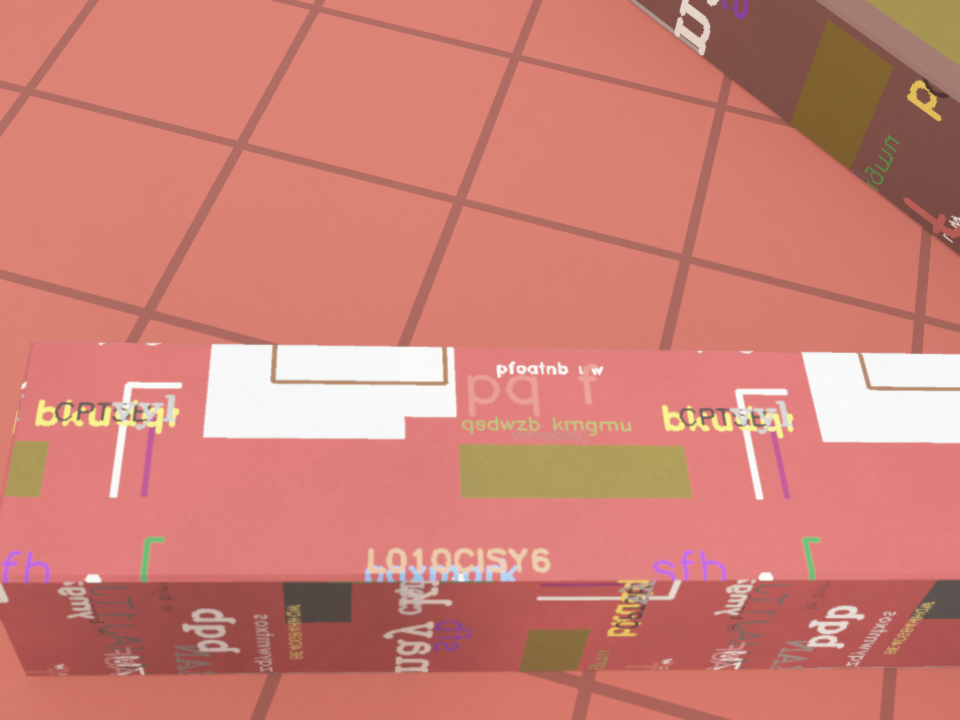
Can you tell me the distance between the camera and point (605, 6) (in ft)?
1.142

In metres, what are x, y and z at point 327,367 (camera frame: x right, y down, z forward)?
(-0.026, 0.001, 0.227)

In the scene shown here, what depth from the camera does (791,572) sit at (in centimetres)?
21.0

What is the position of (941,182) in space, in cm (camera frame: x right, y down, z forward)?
(10.3, -4.0, 29.7)

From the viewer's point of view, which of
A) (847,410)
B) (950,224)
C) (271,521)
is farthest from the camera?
(950,224)

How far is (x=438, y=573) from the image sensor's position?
20.5 centimetres

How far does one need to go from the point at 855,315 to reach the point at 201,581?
159 mm

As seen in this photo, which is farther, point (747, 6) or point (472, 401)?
point (747, 6)

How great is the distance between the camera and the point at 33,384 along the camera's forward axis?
22.0 cm

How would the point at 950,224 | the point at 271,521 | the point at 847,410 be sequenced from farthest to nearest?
1. the point at 950,224
2. the point at 847,410
3. the point at 271,521

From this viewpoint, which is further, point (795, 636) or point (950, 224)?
point (950, 224)

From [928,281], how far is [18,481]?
198 mm

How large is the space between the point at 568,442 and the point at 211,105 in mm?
141

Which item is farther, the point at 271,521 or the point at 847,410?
the point at 847,410

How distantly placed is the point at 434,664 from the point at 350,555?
3.5 cm

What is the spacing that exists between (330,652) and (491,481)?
0.134 ft

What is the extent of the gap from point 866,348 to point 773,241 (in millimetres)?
34

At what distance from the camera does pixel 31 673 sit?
0.738ft

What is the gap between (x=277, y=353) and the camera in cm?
22.8

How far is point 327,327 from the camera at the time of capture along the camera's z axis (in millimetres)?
277

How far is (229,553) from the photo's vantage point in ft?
0.669

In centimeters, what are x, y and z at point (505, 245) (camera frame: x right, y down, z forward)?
(0.6, -2.5, 29.5)

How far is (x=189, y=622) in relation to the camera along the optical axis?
0.212 metres
